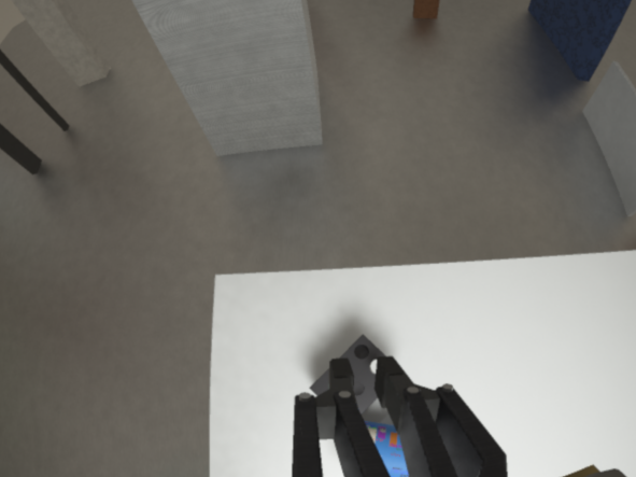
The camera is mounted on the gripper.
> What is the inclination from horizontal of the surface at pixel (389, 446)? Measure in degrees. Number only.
26
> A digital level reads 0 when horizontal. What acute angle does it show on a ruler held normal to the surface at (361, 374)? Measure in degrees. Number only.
90
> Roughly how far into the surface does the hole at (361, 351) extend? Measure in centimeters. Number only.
2
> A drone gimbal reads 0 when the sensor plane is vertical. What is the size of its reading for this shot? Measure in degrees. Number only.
66
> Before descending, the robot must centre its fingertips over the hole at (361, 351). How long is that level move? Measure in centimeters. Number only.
3
